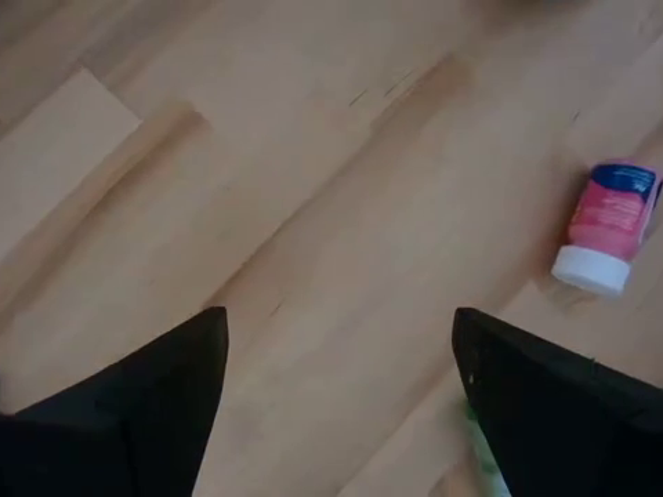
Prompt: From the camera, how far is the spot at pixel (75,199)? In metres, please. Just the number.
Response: 0.229

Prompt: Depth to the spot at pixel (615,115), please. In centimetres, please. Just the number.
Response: 30.6

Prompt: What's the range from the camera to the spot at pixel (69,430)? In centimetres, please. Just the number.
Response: 4.5

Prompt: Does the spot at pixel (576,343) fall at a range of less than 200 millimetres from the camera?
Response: No.

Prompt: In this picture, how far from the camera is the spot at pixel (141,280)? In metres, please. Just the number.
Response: 0.239

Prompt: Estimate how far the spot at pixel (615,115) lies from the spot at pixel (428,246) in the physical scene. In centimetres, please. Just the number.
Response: 15.8

